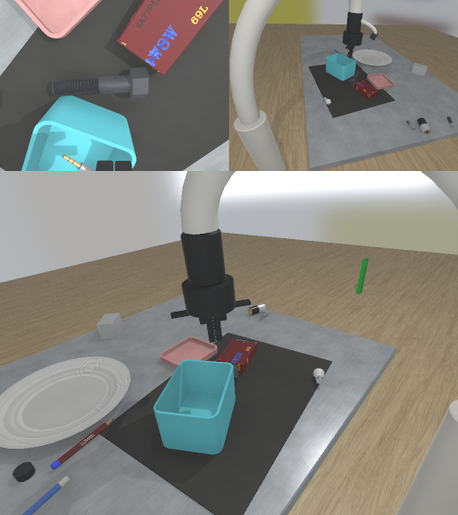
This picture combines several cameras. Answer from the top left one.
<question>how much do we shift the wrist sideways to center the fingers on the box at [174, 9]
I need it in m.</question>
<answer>Right by 0.057m.</answer>
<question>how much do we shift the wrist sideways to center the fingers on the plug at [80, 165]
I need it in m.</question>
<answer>Left by 0.048m.</answer>
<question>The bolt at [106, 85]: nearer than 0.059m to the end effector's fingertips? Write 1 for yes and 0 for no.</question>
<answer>0</answer>
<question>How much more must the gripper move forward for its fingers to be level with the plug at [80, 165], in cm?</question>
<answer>10.7cm.</answer>
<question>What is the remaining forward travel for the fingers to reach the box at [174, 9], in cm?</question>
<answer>9.8cm.</answer>
